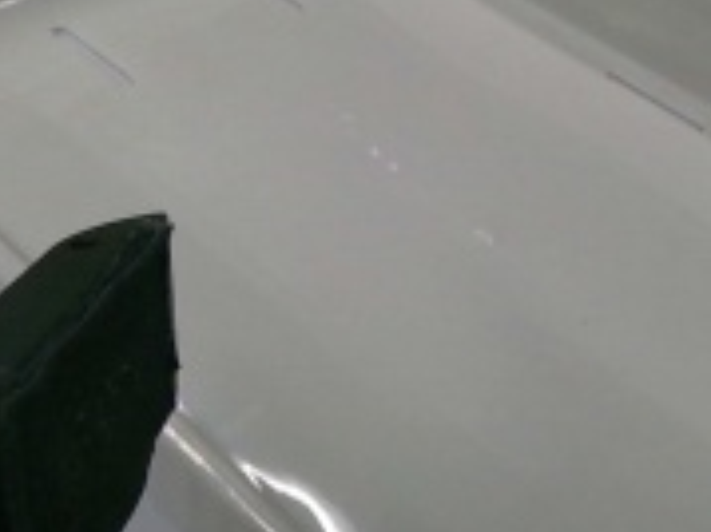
**Give an estimate of the distance between the spot at (423, 25) and the spot at (93, 152). Answer in cm. Tell me briefly.**
Approximately 11.2 cm.

**Which has the larger depth value, the spot at (423, 25) or the spot at (196, 109)? Tell me briefly.**
The spot at (423, 25) is deeper.

**How far is it from the spot at (17, 526) over to the spot at (585, 327), in cm? Tell me briefly.**
Approximately 15.2 cm.

**Depth to the spot at (673, 430), please. Answer in cm. Tell me briefly.**
Depth: 18.2 cm.

